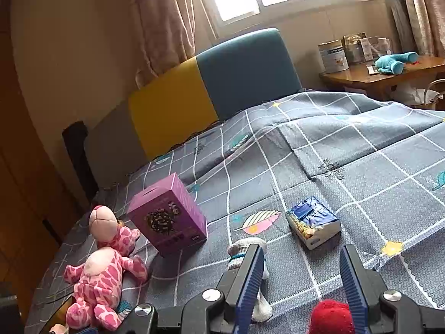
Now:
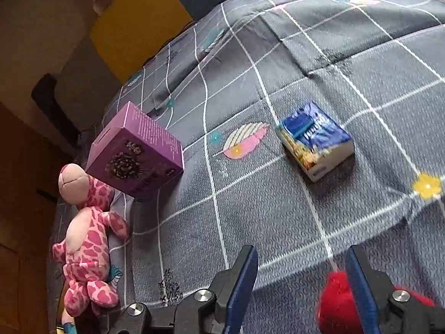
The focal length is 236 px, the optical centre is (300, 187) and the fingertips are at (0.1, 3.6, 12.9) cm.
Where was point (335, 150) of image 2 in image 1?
[327, 226]
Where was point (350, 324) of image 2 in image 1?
out of view
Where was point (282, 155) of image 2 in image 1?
[288, 233]
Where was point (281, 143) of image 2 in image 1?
[288, 225]
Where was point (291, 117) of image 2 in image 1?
[297, 206]
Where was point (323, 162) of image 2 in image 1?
[318, 234]
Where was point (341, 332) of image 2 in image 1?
out of view
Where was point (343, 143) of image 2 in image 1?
[333, 222]
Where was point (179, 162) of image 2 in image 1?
[204, 231]
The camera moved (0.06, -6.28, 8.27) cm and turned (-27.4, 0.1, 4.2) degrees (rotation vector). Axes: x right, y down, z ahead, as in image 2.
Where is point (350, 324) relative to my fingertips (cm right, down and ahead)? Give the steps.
Same point in image 1: out of view, so can't triangulate
Depth ≈ 13.3 cm
Right of the camera ≈ 3.3 cm
Down from the camera ≈ 8.9 cm
Offset = (right, down, depth) - fingertips = (3.3, 8.9, 13.3) - (0.1, 3.6, 12.9) = (3.2, 5.3, 0.4) cm
Is that point where the fingertips would close? no
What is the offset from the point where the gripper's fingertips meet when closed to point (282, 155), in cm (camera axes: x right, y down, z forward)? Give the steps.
Same point in image 1: (288, 233)
Lens distortion: small
Corrected for the turn = (288, 233) rotated by (27.4, -0.1, -4.2) degrees = (287, 119)
Disparity in y = 119 - 155 = -36 px
Pixels from centre = 119 - 187 = -68 px
Depth = (focal length * move down - pixels from centre * move ahead) / disparity = (236 * (-6.28) - (-68) * 8.27) / (-36) = (-1482.08 - (-562.36)) / (-36) = -919.72 / (-36) = 25.5 cm
Right of the camera = (x - centre x) * depth / focal length = (282 - 300) * 25.5 / 236 = -1.9 cm
Down from the camera = (y - centre y) * depth / focal length = (155 - 187) * 25.5 / 236 = -3.5 cm
Offset = (right, down, depth) - fingertips = (-1.9, -3.5, 25.5) - (0.1, 3.6, 12.9) = (-2.0, -7.1, 12.6) cm
Is that point where the fingertips would close? no
